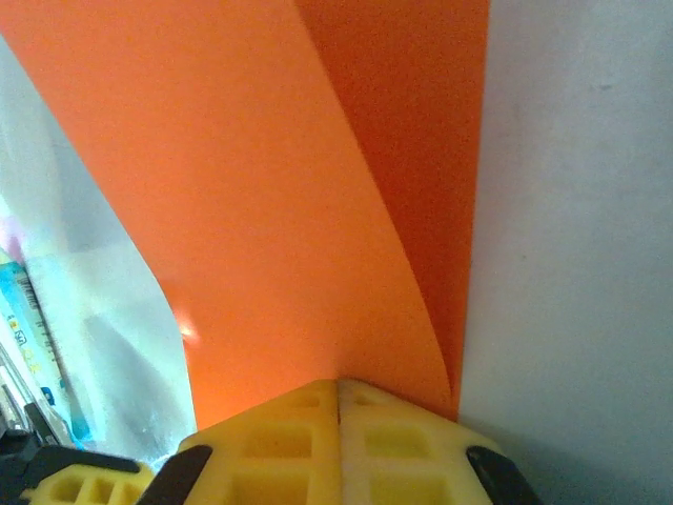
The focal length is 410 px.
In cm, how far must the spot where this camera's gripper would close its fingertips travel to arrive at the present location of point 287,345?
1.8

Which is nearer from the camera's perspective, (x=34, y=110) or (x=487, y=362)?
(x=487, y=362)

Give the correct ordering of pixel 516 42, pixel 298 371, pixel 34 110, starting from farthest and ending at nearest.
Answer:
1. pixel 34 110
2. pixel 298 371
3. pixel 516 42

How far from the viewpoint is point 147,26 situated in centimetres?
9.6

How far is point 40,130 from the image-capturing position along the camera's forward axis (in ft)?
0.66

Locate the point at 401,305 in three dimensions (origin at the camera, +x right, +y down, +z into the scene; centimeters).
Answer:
(1.2, 1.0, 7.4)

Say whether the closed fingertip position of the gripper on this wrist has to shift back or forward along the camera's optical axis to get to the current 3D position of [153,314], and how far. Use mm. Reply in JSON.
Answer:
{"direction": "forward", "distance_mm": 68}

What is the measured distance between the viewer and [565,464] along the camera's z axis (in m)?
0.06

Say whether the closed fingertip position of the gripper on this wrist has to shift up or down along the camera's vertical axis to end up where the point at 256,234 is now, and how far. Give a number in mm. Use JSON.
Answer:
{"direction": "up", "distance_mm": 38}

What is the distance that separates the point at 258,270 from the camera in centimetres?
10.1

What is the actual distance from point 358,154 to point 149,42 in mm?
65

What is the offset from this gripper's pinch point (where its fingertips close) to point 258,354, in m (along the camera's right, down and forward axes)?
(-0.022, -0.006, 0.018)

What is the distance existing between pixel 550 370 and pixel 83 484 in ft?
0.58

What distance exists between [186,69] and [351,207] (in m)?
0.05

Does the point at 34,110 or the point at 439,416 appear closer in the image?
the point at 439,416

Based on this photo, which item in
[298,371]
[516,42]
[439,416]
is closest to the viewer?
[516,42]

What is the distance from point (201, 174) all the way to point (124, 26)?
0.04m

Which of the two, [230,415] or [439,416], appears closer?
[439,416]

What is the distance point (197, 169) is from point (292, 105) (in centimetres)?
3.9

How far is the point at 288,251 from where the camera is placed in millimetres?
91

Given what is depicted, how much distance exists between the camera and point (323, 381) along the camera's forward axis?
8.8cm

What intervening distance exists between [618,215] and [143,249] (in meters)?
0.14

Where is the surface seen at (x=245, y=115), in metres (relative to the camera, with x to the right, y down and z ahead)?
(-0.018, -0.029, 0.086)

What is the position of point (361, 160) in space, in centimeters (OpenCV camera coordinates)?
(0.5, -1.6, 7.0)

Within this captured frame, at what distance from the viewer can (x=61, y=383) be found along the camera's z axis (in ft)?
0.98

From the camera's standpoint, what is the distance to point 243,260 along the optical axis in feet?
0.34

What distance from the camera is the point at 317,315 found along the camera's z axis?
0.09 meters
